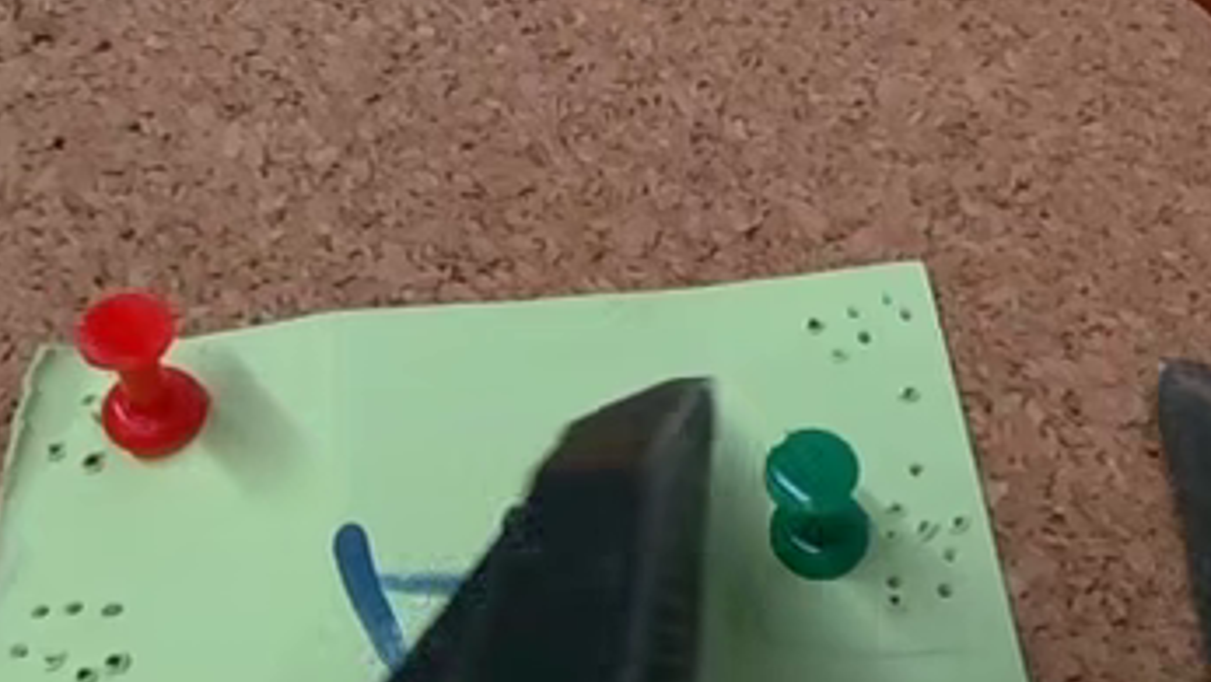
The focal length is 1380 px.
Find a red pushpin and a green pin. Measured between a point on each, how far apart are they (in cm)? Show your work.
Red pushpin: pixel (159, 403), depth: about 10.7 cm
Green pin: pixel (817, 533), depth: about 10.7 cm
Gap in the image plane: about 5.2 cm
Depth gap = 10.7 - 10.7 = 0.0 cm
Straight-line distance = sqrt(gap in the image plane^2 + depth gap^2) = sqrt(5.2^2 + 0.0^2) = 5.2 cm
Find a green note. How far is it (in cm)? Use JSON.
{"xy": [173, 659], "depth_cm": 10.0}
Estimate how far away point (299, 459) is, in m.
0.109
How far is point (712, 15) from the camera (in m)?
0.139
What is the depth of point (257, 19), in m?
0.135
